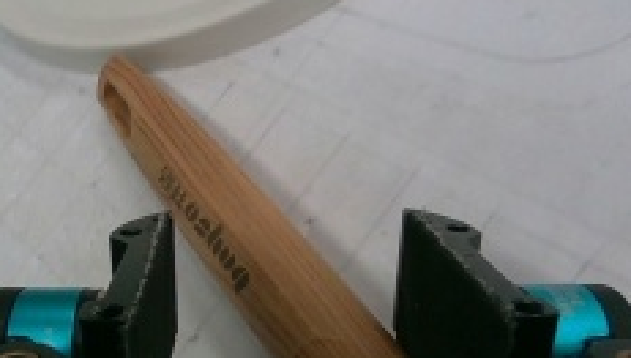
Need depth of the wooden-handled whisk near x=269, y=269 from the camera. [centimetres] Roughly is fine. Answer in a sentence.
Seen from the camera, the wooden-handled whisk near x=269, y=269 lies at a depth of 10 centimetres.
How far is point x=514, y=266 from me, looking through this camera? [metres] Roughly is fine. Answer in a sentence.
Looking through the camera, point x=514, y=266 is about 0.12 metres away.
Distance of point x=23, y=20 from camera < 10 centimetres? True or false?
false
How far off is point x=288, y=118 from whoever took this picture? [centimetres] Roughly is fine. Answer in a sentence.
Along the camera's viewing axis, point x=288, y=118 is 16 centimetres out.
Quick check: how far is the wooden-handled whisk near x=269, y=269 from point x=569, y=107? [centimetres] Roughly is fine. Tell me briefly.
Straight-line distance, the wooden-handled whisk near x=269, y=269 to point x=569, y=107: 8 centimetres.
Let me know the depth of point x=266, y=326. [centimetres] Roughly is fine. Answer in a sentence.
The z-distance from the camera to point x=266, y=326 is 10 centimetres.
